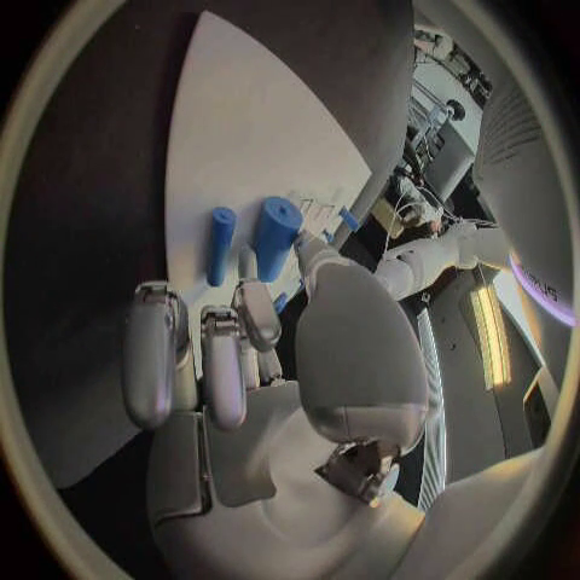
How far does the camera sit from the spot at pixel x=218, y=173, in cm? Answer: 7.6
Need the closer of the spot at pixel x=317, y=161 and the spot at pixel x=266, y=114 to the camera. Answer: spot at pixel x=266, y=114
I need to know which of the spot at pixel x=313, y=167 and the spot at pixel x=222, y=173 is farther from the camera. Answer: spot at pixel x=313, y=167
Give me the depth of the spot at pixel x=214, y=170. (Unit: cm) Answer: 7.4
